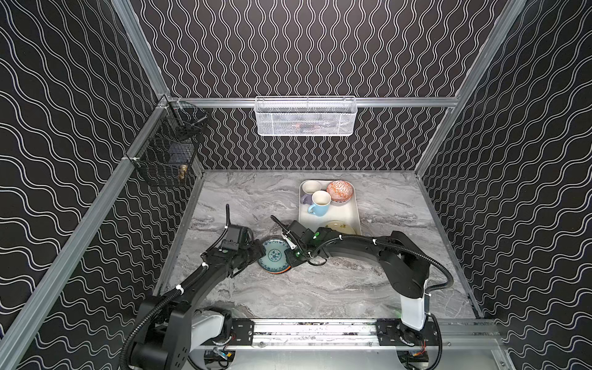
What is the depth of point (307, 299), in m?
0.830
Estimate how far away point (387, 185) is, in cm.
116.9
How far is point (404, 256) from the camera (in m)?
0.547
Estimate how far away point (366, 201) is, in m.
1.105
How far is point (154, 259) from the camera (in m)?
0.878
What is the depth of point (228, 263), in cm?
60.8
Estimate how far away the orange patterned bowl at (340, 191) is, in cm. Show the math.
Edges: (327, 191), (352, 191)
Physical span ≈ 11.4 cm
Apparent span = 352 − 327 = 25 px
Focal length ≈ 230 px
Depth = focal length × physical span / apparent span = 230 × 11.4 / 25 = 104.9 cm
